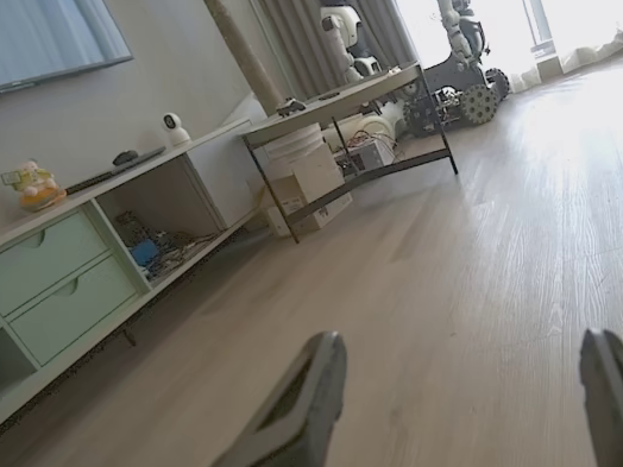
[request] Which of point (x=566, y=43) and point (x=152, y=168) is the camera farther from? Answer in JSON.
[reply] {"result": "point (x=566, y=43)"}
[request] nearer the camera? point (x=529, y=379) or point (x=521, y=36)
Answer in JSON.
[reply] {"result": "point (x=529, y=379)"}
[request] In this picture, how far from the camera is point (x=266, y=99) (m)? Answer in JSON.
[reply] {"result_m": 3.21}
[request] Give me the range from the camera to point (x=363, y=60). I need it in m. Answer in JSON.
[reply] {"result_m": 3.59}
[request] how far away is point (x=30, y=140) from the camera in this shot
I need it in m. Answer in JSON.
[reply] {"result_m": 2.35}
[request] I need the actual distance from point (x=529, y=379) to point (x=521, y=36), not the on-screen one. I need it in m. Answer in JSON.
[reply] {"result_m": 3.29}
[request] I'd like to know the distance between point (x=30, y=140) and point (x=566, y=43). I need it in m. Answer in JSON.
[reply] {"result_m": 2.97}
